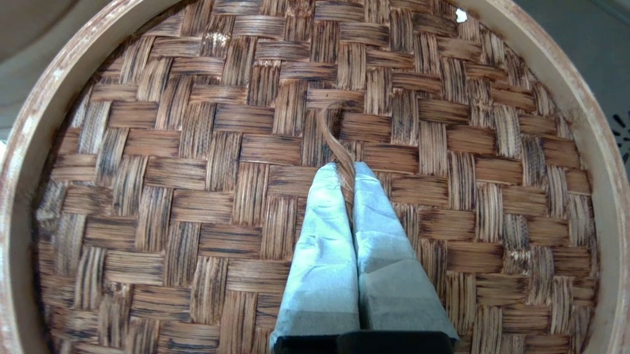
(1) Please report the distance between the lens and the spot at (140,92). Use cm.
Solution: 16.0 cm.
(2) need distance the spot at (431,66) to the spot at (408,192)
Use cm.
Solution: 6.6 cm.
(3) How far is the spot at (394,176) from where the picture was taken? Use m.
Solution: 0.142 m.
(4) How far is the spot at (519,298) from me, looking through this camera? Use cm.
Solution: 14.3 cm.
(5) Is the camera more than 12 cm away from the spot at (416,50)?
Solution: Yes.
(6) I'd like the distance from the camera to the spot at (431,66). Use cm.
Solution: 15.7 cm.
